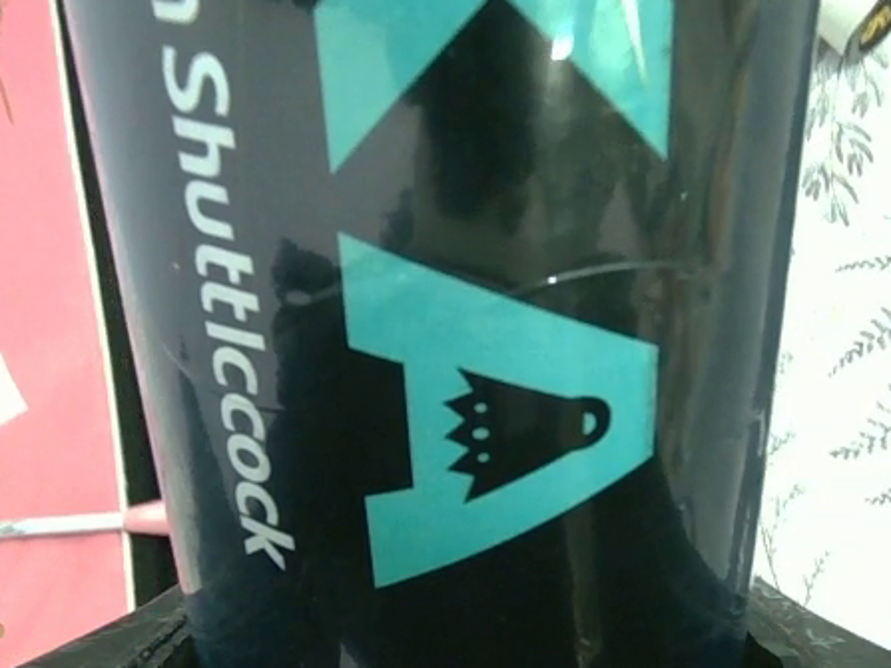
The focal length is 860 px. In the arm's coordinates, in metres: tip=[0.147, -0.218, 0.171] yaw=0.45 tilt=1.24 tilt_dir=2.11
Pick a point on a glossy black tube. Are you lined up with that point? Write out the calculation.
Glossy black tube: at (443, 168)
Going straight down, the gripper lands at: (486, 563)
Error right in the image ~ 0.022 m, after correcting for the viewing angle (in raw pixels, the point is left of the landing spot)
Error up in the image ~ 0.003 m
Image right, in the arm's axes = (cos(yaw), sin(yaw)) = (cos(0.45), sin(0.45)) = (0.900, 0.435)
Image up, in the arm's axes = (-sin(yaw), cos(yaw)) = (-0.435, 0.900)
Move = error right * image right + error up * image up = 0.022 * (0.900, 0.435) + 0.003 * (-0.435, 0.900) = (0.018, 0.012) m
New position = tip + move = (0.147, -0.218) + (0.018, 0.012) = (0.165, -0.206) m
Length of the move = sqrt(0.018**2 + 0.012**2) = 0.022 m
Lined up (within 0.02 m)? 0.022 >= 0.02, so no
